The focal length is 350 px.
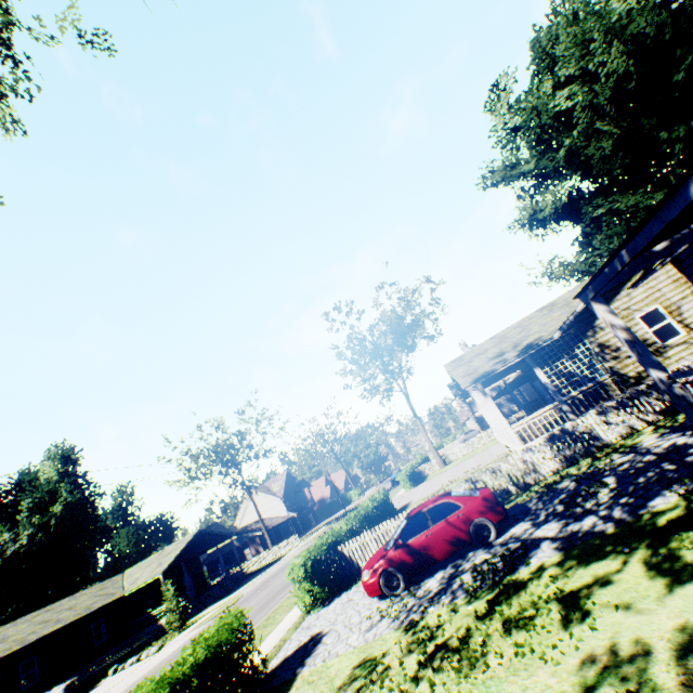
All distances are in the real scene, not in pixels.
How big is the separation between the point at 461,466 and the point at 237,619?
2600 cm

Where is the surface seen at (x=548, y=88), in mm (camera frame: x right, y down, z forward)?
(21819, -27903, 37438)

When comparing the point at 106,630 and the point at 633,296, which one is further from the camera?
the point at 106,630

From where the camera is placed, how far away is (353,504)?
64.7 meters

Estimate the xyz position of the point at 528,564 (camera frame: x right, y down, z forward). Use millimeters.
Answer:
(3974, 4752, 7547)

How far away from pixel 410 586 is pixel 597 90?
44877mm

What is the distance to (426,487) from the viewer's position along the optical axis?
98.5 feet

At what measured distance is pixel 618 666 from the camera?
4113 mm

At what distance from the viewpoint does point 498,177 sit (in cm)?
4772

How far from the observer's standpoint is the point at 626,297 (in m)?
15.2

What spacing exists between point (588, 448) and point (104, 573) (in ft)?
319

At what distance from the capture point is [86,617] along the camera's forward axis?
2856 centimetres

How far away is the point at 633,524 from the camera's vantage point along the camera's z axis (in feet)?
22.6

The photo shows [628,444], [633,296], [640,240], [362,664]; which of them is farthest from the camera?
[633,296]

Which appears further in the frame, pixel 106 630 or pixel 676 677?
pixel 106 630

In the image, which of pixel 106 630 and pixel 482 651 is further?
pixel 106 630

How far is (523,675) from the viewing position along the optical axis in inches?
187

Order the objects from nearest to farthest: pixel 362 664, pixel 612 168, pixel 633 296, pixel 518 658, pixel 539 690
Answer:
pixel 539 690 → pixel 518 658 → pixel 362 664 → pixel 633 296 → pixel 612 168

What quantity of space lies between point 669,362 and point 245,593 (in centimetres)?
3083

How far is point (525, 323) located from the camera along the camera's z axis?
19.7 metres

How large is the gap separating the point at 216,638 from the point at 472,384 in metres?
12.9

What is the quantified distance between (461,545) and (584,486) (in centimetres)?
403

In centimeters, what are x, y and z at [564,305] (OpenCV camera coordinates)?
(1155, -215, 1834)
